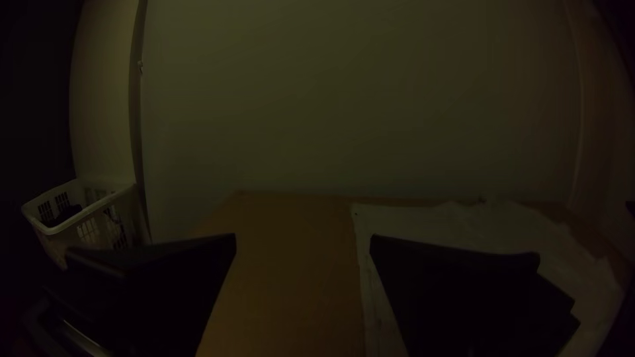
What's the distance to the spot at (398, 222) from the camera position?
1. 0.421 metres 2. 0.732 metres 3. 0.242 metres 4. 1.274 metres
1
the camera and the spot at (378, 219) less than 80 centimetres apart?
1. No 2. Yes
2
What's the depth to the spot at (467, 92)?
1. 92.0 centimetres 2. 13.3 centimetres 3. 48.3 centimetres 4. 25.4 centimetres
3
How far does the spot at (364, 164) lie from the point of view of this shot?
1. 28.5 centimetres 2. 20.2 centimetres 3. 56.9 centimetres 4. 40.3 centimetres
3
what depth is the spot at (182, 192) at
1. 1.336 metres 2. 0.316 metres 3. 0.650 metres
3
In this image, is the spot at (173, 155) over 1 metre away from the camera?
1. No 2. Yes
1
